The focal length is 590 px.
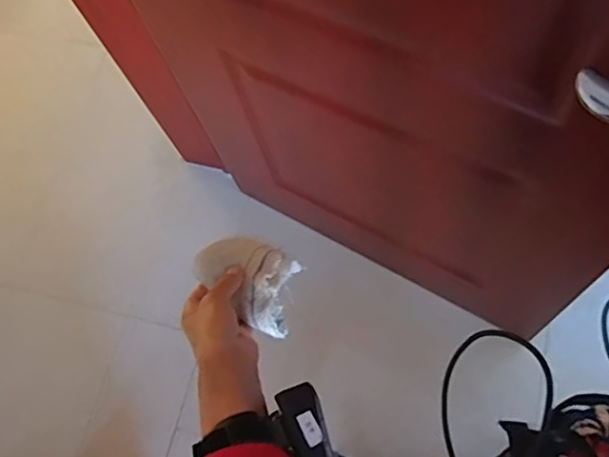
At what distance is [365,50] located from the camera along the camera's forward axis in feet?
2.426

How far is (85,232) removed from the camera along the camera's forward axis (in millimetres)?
2075

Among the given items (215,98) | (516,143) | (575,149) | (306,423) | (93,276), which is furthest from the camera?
(93,276)

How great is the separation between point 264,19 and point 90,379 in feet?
4.943

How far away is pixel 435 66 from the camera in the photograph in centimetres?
68.9

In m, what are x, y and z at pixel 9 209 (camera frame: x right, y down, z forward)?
(-1.021, -0.064, 2.059)

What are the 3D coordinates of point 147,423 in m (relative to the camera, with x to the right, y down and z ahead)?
(-0.408, 0.507, 1.545)

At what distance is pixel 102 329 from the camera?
6.424ft

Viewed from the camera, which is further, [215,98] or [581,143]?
[215,98]

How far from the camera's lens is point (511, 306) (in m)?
1.189

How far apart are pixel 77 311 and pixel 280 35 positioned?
147.2 centimetres

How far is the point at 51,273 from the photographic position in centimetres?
200.3

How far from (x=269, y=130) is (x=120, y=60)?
1.325ft

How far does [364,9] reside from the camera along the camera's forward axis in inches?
26.33

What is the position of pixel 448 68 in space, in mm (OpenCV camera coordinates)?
(165, -183, 678)

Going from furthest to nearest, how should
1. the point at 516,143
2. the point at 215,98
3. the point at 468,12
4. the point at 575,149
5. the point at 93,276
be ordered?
the point at 93,276 > the point at 215,98 > the point at 516,143 > the point at 575,149 > the point at 468,12

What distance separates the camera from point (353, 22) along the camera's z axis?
0.699m

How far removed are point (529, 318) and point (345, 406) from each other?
1.006 m

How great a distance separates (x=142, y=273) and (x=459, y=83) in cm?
154.5

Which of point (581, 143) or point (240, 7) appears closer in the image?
point (581, 143)

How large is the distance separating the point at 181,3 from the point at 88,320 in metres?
1.388

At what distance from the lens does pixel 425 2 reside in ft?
2.003

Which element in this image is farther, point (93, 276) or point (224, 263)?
point (93, 276)
